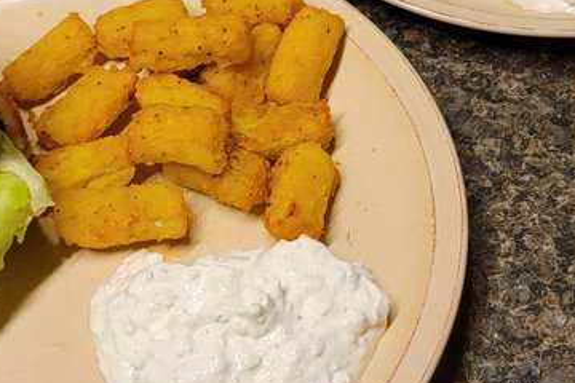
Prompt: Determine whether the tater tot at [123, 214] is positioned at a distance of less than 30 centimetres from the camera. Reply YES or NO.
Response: NO

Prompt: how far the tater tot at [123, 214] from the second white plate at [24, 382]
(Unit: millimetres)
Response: 66 millimetres

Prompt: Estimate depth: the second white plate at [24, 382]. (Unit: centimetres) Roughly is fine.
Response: 66 centimetres

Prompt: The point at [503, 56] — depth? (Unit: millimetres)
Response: 758 millimetres

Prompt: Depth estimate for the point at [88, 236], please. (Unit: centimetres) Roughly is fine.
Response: 68 centimetres

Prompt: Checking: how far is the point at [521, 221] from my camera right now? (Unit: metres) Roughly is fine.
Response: 0.70 metres

